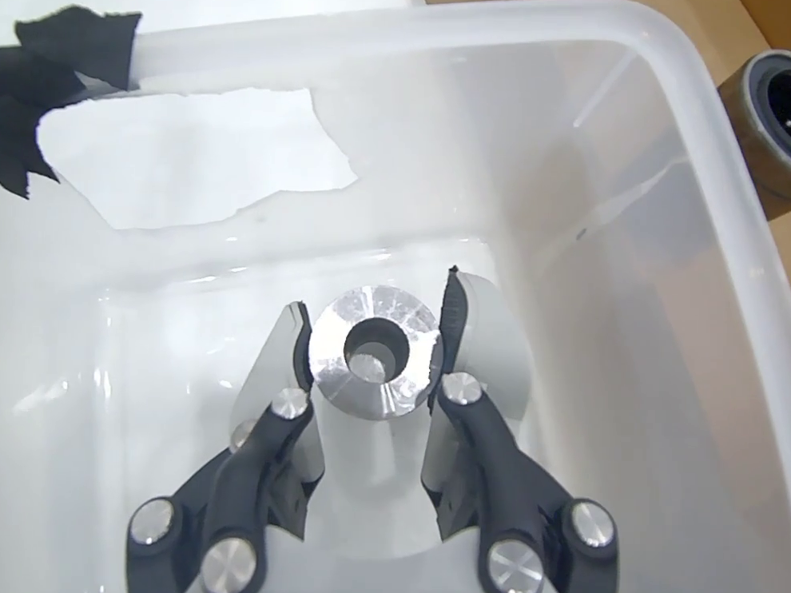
**Which is at a greater distance from the camera, the bin or the silver bushing?
Options: the silver bushing | the bin**
the silver bushing

**From this photo, how wide is the silver bushing?
Options: 5.7 centimeters | 16.0 centimeters | 9.6 centimeters | 3.4 centimeters**
3.4 centimeters

**From the bin @ (732, 163), how far is the silver bushing @ (371, 399)?
Options: 9.6 centimeters | 17.2 centimeters**
9.6 centimeters

